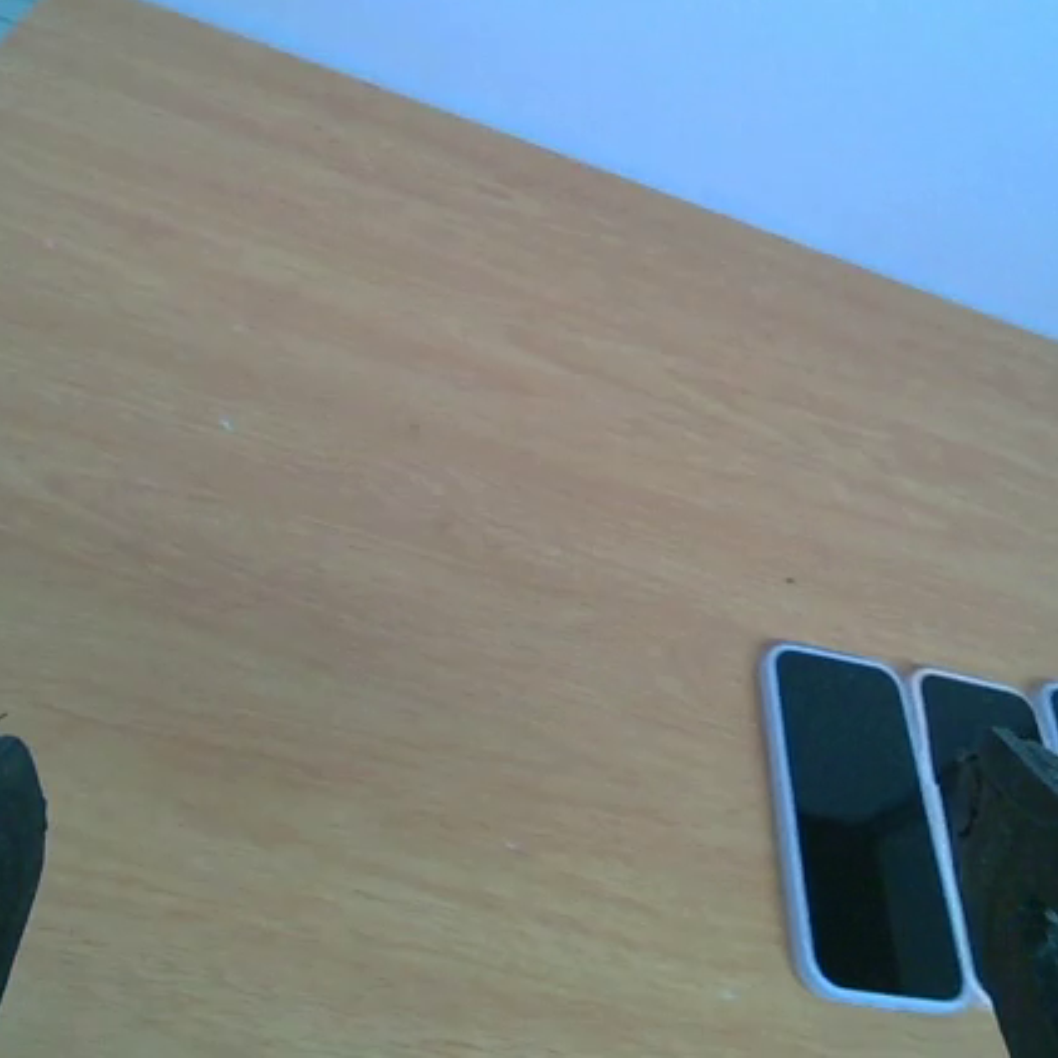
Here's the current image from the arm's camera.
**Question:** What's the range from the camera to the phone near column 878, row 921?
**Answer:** About 401 mm.

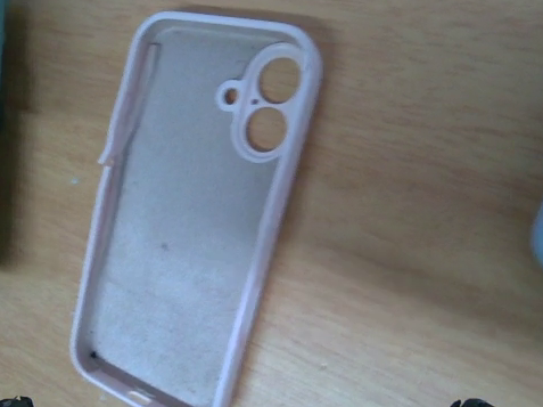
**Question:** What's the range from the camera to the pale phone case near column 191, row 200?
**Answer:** About 178 mm.

